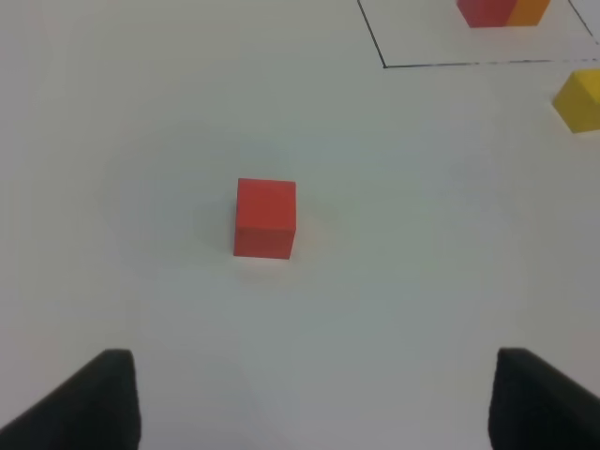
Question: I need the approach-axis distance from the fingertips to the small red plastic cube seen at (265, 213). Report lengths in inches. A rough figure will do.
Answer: Roughly 10 in ahead of the tips.

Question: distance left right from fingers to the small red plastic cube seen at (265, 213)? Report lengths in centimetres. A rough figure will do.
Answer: Close to 3 cm left.

